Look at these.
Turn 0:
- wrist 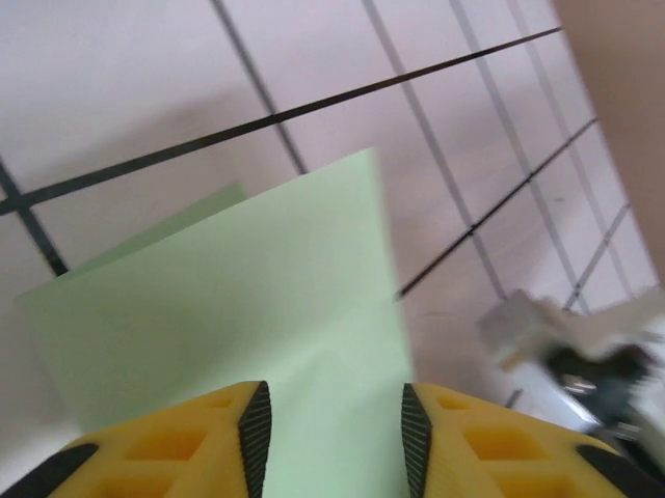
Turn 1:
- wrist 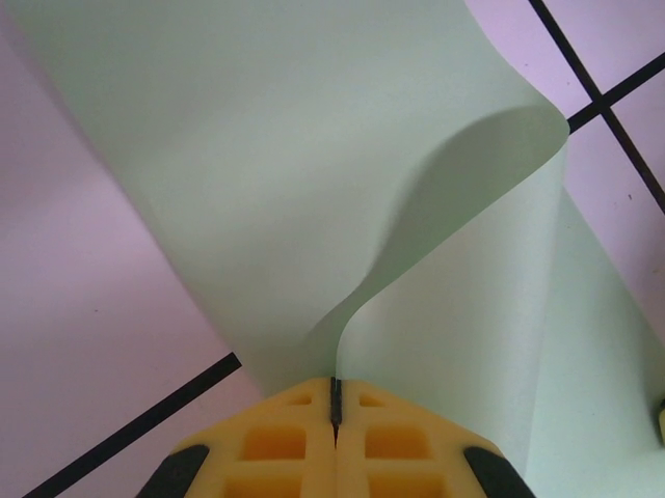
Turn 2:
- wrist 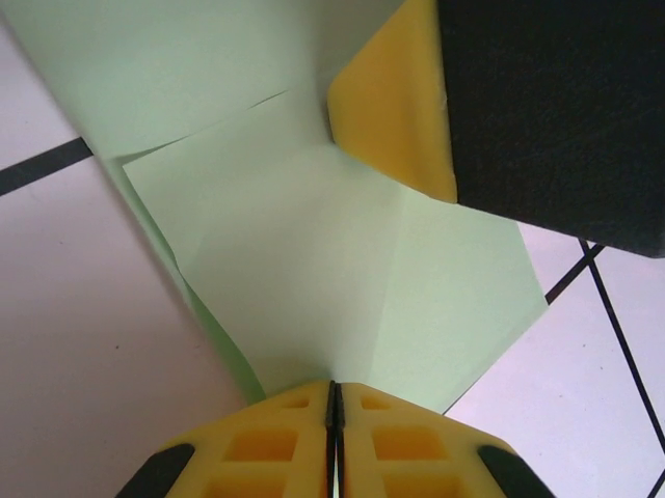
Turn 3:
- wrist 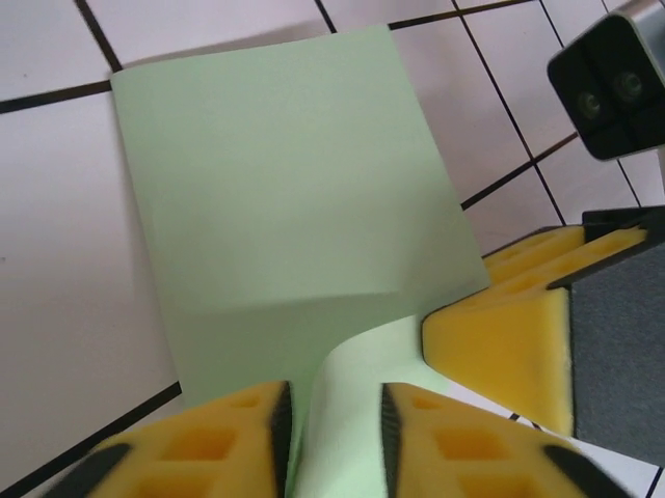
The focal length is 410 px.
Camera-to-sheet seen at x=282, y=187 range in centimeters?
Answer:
15.9 cm
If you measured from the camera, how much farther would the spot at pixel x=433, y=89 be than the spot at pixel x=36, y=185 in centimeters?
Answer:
9.6 cm
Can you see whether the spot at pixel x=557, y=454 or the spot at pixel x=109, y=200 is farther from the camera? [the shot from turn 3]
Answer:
The spot at pixel x=109, y=200
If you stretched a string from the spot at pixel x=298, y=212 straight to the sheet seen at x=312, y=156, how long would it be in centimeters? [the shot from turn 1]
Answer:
1.4 cm
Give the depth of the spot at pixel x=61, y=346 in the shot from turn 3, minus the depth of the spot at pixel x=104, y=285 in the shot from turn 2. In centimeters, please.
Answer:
3.7 cm
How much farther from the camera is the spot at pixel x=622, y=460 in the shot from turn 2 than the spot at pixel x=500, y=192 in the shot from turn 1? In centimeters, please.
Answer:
4.6 cm
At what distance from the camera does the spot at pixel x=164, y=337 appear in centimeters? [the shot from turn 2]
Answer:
8.4 cm
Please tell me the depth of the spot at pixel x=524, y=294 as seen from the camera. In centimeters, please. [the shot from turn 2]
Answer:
13.1 cm
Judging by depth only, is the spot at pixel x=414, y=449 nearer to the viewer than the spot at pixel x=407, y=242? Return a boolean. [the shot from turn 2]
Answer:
True
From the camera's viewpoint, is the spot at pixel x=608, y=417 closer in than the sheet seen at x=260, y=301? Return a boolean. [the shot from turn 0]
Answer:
True
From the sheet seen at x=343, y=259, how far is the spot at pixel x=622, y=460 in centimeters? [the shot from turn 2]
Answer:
14.1 cm
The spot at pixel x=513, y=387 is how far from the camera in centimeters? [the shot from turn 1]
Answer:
10.5 cm
